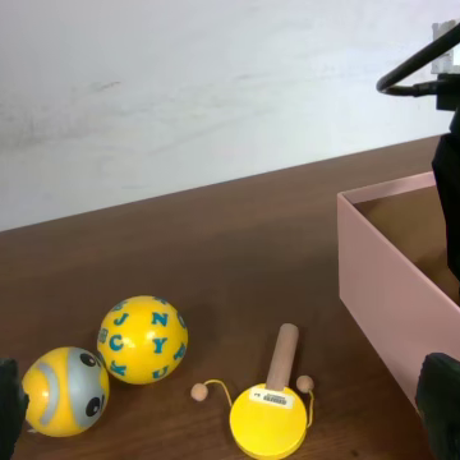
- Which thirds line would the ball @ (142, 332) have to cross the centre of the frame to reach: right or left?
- right
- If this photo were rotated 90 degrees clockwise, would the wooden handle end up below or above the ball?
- below
